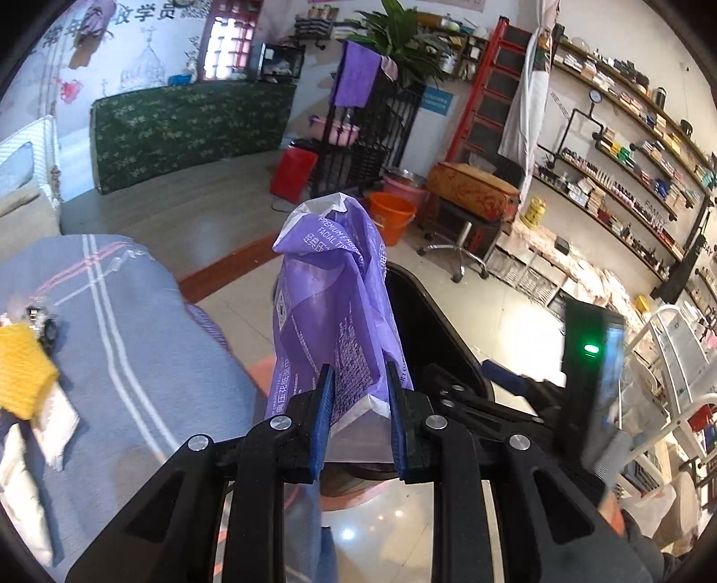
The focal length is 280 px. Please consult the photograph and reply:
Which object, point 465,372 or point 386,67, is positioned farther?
point 386,67

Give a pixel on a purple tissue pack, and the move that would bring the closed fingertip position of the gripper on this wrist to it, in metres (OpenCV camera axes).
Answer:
(331,314), offset (-0.013, -0.029, -0.003)

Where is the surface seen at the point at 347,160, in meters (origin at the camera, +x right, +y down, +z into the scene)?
(-0.083, -0.947, 1.695)

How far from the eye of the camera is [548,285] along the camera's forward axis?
1.527m

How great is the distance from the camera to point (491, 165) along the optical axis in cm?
138.9

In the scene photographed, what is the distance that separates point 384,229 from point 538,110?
1.273 meters

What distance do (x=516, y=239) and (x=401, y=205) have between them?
0.764 metres

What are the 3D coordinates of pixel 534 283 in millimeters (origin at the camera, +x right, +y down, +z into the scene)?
(1166, -118, 1583)

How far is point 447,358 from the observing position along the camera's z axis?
0.326 m

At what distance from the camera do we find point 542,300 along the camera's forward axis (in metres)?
1.596

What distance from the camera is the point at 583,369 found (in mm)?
98

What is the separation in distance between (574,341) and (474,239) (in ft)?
6.046

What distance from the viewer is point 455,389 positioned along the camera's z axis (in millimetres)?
180

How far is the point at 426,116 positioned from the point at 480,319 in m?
1.560

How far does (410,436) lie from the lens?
7.3 centimetres

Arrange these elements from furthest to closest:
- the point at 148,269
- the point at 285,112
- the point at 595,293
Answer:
the point at 285,112 → the point at 595,293 → the point at 148,269

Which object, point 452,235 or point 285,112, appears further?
point 285,112

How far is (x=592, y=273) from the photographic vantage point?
1355mm
